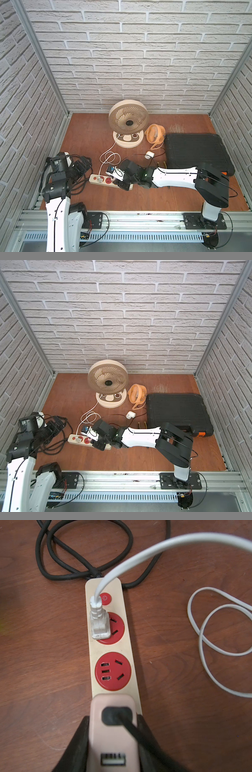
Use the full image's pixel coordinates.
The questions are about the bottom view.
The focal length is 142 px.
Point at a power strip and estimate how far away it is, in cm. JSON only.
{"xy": [128, 642], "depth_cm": 15.1}
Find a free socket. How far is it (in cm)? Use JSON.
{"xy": [112, 670], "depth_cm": 14.0}
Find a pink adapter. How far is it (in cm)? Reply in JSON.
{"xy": [113, 737], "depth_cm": 7.1}
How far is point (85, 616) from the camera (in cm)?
18.9
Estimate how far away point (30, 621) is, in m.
0.187
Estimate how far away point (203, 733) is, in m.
0.150
